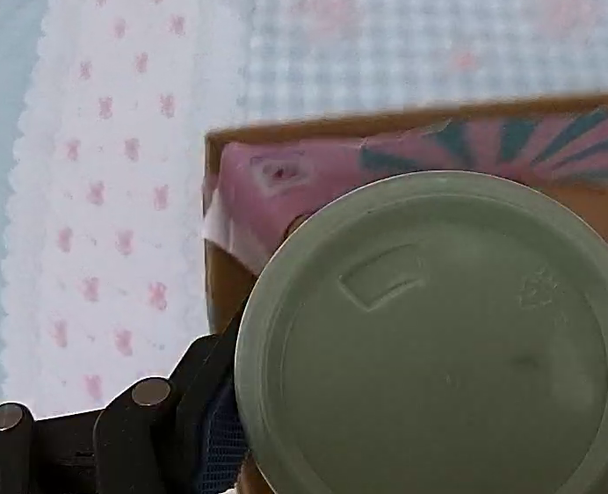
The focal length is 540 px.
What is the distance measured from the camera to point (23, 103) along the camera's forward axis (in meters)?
0.373

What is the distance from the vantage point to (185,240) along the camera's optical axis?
33.2 centimetres

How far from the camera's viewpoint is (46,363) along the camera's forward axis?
1.076 ft

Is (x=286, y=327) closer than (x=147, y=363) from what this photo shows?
Yes

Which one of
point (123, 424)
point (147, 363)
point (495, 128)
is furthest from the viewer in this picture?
point (147, 363)

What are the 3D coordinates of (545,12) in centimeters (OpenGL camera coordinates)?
(16.8, 16.7, -33.2)

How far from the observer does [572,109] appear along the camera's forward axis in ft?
0.695

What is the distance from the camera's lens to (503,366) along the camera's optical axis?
0.271 feet

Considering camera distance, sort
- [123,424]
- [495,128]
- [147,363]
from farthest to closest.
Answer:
1. [147,363]
2. [495,128]
3. [123,424]

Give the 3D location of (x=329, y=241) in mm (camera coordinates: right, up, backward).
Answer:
(4, 1, -90)

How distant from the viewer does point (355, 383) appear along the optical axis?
0.089 meters

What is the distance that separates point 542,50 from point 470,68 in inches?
2.19

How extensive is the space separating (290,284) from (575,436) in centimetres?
5.4

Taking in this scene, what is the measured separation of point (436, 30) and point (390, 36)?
32 mm

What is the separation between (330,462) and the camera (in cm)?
8.8

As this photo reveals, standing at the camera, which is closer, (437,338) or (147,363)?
(437,338)

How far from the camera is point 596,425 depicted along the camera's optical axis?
7.5cm

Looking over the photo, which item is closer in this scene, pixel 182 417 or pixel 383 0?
pixel 182 417

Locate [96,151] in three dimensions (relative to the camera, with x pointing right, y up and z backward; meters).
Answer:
(-0.147, 0.059, -0.354)

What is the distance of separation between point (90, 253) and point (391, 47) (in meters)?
0.243

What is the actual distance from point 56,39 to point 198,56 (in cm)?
13.4

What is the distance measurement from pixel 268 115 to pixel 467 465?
0.947ft

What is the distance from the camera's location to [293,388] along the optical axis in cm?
9.1
